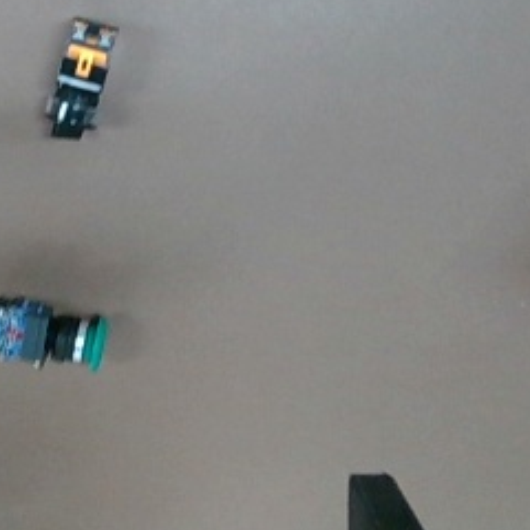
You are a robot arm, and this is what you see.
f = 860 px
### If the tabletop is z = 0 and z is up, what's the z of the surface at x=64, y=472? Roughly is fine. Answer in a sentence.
Relative to the tabletop, the height of the surface at x=64, y=472 is 0 cm.

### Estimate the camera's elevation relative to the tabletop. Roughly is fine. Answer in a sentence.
The lens's height over the tabletop is 56 cm.

